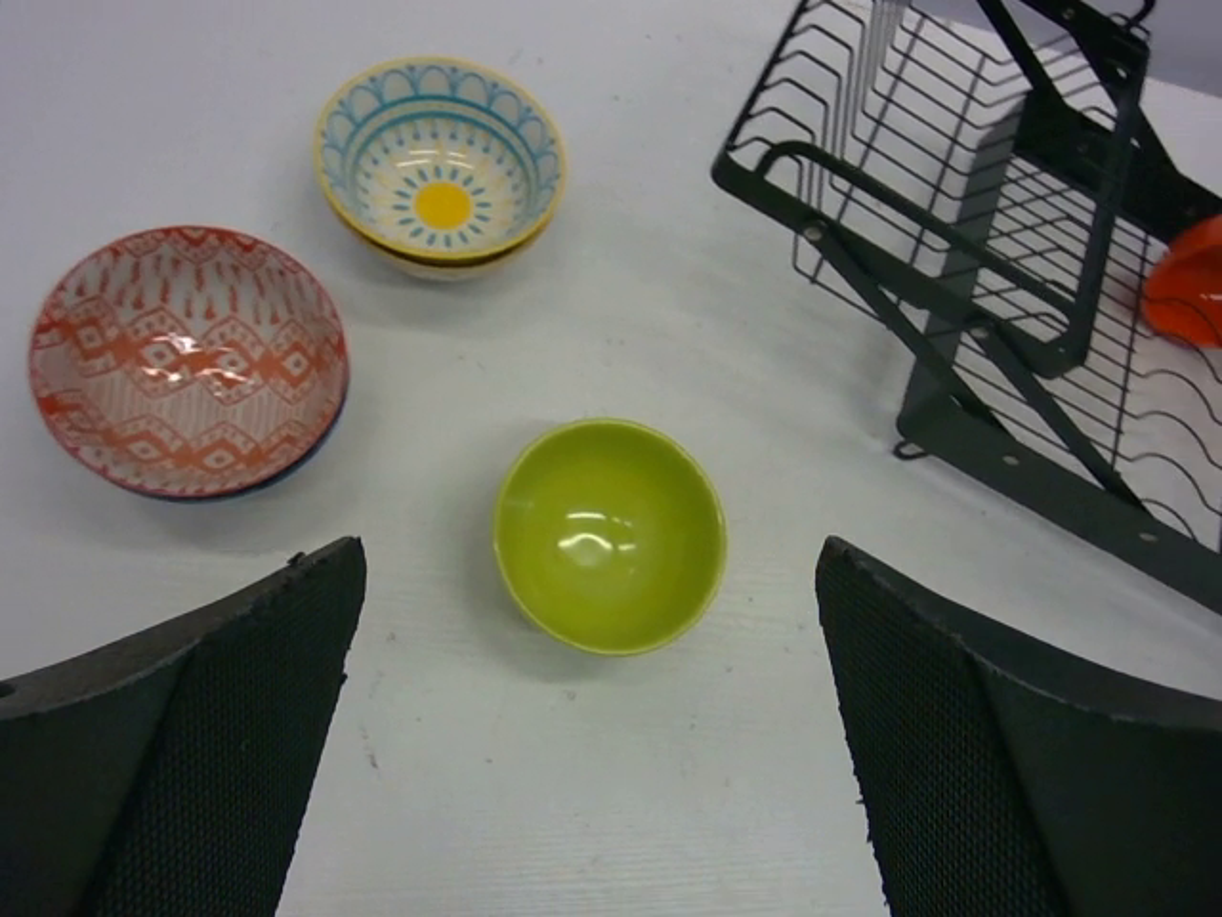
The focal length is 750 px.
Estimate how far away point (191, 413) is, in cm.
34.4
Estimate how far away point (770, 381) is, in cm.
46.7
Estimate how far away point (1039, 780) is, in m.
0.07
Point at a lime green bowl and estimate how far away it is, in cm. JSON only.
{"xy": [608, 539], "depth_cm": 38.7}
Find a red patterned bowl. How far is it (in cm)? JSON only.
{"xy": [188, 354], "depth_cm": 34.8}
